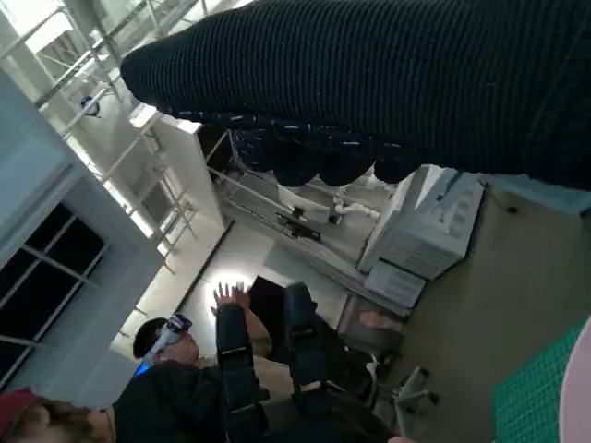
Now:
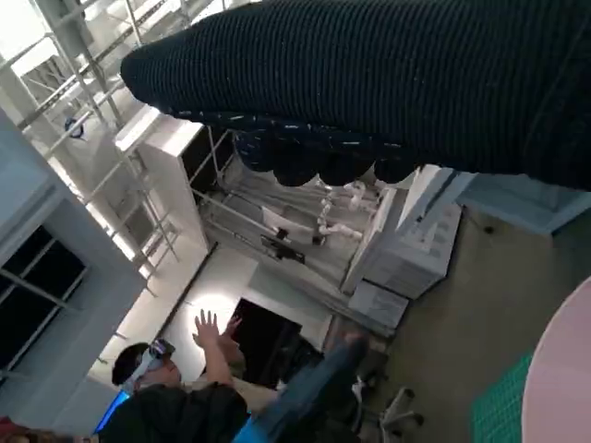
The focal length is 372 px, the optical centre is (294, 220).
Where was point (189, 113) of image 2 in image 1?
on the gripper
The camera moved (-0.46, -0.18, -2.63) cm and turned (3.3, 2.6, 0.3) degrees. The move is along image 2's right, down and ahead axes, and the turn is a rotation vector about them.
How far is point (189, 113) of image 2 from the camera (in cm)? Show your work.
In image 1: it moves with the camera, so can't triangulate
Estimated depth ≈ 8.7 cm
